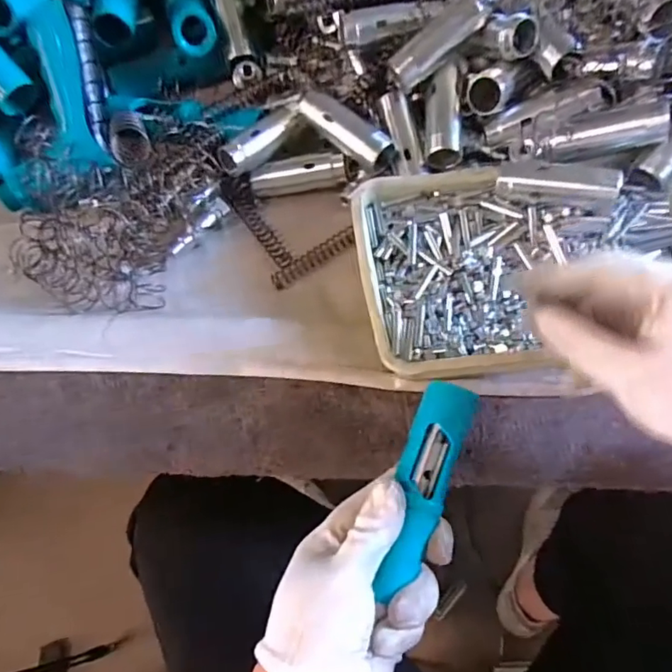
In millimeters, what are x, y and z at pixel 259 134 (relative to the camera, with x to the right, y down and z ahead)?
(-52, -135, 372)

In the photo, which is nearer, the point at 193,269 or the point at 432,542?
the point at 432,542

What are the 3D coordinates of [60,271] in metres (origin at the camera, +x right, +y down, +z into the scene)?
(-0.184, -0.041, 0.357)

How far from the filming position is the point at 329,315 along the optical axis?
35.0cm

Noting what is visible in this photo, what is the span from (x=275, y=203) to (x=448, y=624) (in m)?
0.654

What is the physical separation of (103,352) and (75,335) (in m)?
0.024

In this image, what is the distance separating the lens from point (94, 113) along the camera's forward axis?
15.19 inches

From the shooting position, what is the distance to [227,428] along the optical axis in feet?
1.075

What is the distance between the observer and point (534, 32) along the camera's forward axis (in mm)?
350

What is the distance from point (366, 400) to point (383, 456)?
0.036 meters

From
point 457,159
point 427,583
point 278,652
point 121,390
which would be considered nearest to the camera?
point 278,652

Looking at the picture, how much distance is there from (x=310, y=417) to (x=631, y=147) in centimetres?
25.9

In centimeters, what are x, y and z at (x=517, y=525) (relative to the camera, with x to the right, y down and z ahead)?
(29.0, 30.6, 82.6)

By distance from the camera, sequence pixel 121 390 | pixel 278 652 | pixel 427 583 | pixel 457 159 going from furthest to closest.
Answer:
pixel 457 159
pixel 121 390
pixel 427 583
pixel 278 652

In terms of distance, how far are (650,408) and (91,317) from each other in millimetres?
320

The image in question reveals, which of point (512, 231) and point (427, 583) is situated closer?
point (427, 583)

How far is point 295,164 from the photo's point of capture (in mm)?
381

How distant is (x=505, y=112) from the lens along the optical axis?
1.215 feet

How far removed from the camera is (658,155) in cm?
33.3

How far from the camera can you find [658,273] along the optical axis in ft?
0.767

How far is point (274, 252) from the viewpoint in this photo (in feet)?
1.239

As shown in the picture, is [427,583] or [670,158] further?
[670,158]

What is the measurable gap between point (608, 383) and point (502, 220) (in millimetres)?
143
